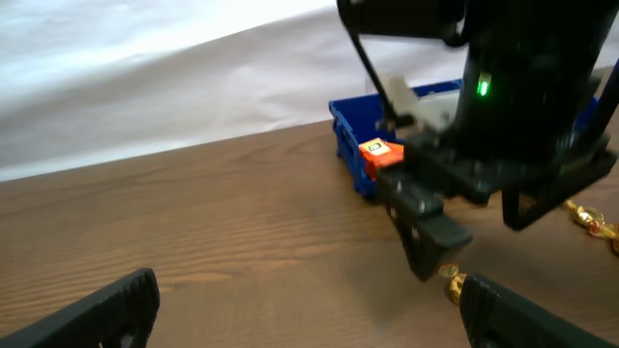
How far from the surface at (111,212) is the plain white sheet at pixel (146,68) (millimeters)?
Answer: Estimated: 254 mm.
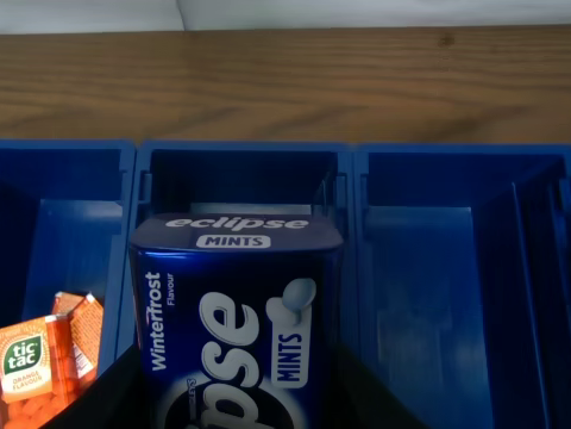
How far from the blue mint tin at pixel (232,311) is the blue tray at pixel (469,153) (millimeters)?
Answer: Estimated: 154 mm.
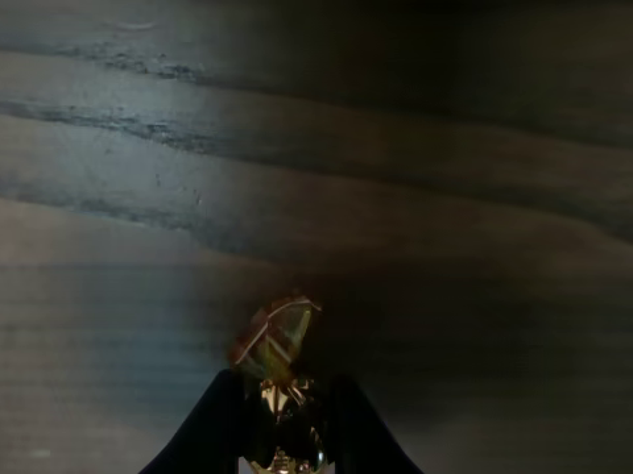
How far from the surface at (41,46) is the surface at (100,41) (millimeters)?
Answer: Estimated: 11 mm.
